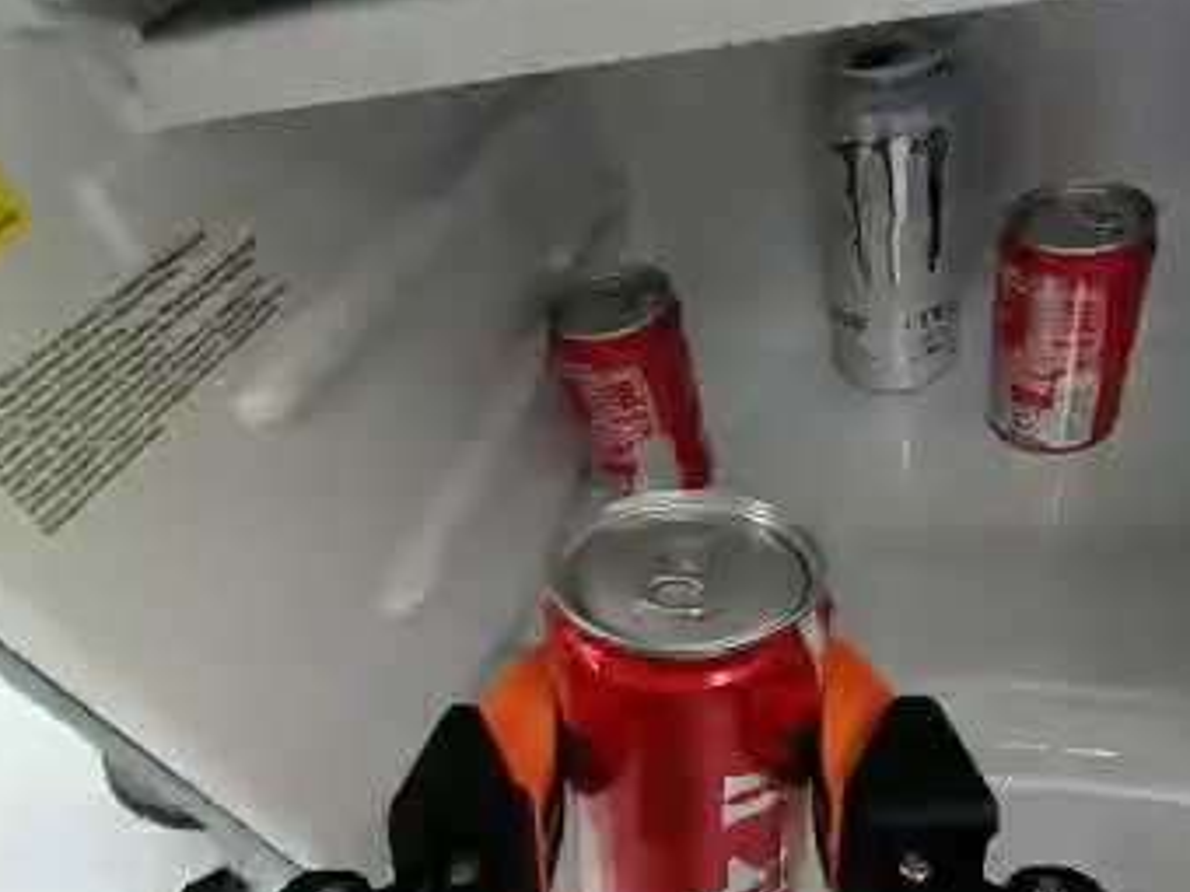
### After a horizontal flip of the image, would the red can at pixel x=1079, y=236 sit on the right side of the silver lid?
No

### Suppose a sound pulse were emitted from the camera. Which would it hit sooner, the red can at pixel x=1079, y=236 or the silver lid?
The silver lid

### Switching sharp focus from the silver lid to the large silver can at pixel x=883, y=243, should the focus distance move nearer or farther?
Farther

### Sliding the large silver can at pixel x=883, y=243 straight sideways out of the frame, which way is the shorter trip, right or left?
Right

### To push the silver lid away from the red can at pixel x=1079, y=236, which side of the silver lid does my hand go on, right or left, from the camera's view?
Right

